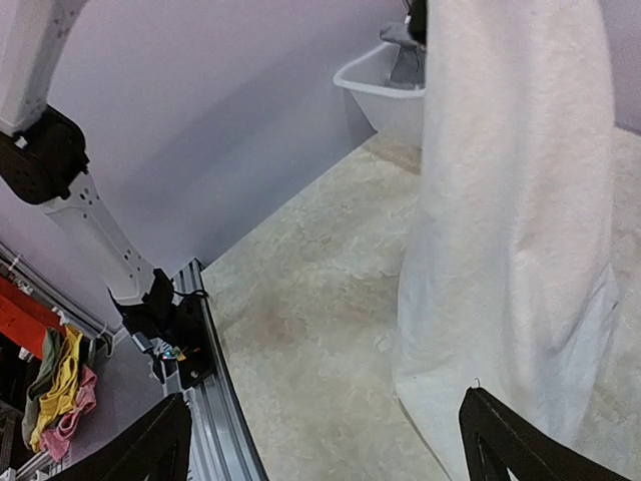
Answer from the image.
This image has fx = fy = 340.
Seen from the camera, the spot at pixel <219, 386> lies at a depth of 44.9 centimeters.
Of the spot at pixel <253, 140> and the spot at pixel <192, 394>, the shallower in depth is the spot at pixel <192, 394>.
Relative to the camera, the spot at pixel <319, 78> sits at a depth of 64.9 centimeters.
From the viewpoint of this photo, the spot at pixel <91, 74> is 45.3 centimeters away.
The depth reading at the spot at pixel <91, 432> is 50.6 centimeters.
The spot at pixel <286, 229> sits 62.6 centimeters from the camera.
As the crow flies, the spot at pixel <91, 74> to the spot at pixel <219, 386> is 55.9 centimeters.
